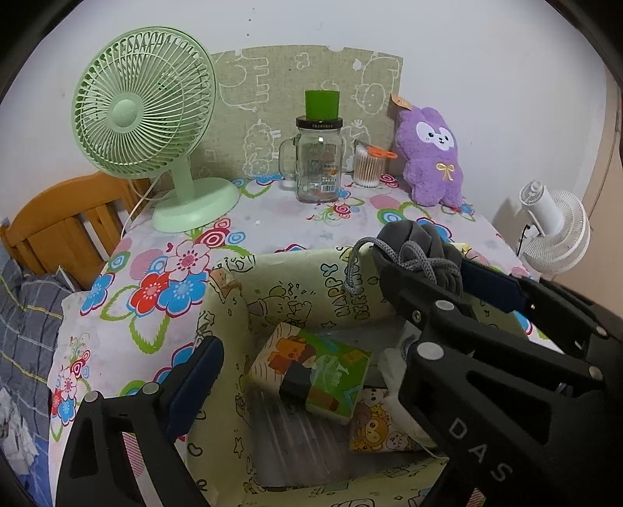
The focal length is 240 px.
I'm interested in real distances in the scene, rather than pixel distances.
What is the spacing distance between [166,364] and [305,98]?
381mm

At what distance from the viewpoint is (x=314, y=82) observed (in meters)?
0.351

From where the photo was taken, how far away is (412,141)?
37.1cm

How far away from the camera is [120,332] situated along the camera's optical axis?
206mm

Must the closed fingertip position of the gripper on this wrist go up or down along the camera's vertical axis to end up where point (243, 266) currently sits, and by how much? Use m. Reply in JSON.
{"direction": "up", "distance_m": 0.039}

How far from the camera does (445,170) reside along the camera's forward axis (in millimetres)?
364

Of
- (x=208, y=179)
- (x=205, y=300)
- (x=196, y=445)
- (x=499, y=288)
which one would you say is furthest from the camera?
(x=208, y=179)

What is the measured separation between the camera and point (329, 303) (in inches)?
7.06

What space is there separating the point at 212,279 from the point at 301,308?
0.071m

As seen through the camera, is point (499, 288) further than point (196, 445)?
Yes

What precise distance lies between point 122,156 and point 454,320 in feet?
1.165

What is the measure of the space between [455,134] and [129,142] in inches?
25.17

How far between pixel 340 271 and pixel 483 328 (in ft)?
0.365

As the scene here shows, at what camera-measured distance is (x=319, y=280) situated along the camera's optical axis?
16.4 cm

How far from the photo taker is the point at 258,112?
1.260 ft

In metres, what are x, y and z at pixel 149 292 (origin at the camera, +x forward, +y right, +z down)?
(0.251, -0.207, 0.025)

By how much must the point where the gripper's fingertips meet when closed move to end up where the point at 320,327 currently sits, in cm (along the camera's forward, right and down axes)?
(6.9, 0.6, 1.2)

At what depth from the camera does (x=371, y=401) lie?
0.148 metres

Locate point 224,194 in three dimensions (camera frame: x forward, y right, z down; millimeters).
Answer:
(383, -155, -136)

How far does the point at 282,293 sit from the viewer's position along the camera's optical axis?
6.57 inches

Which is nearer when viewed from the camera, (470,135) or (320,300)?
(320,300)

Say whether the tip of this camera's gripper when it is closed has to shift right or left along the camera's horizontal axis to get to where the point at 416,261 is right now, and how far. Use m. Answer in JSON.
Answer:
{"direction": "right", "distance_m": 0.052}

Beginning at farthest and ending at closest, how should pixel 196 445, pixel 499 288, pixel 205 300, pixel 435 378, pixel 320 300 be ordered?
1. pixel 320 300
2. pixel 205 300
3. pixel 499 288
4. pixel 196 445
5. pixel 435 378

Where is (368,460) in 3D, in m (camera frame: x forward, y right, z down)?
(0.135, 0.040, 0.139)

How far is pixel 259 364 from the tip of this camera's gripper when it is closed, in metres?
0.052

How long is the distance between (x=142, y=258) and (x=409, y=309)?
36.3 centimetres

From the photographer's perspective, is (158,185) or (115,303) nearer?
(115,303)
